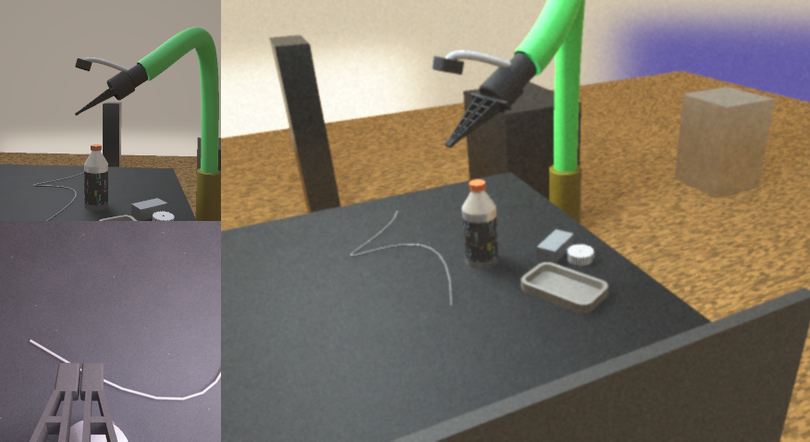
Of the point at (56, 264) and the point at (173, 402), the more distant from the viewpoint is the point at (56, 264).
The range from the camera to the point at (101, 271) is 42.4cm.
From the lens, the point at (0, 367) is about 38.3cm away.
Between the point at (56, 264) and the point at (0, 367), the distance is 16.9cm.
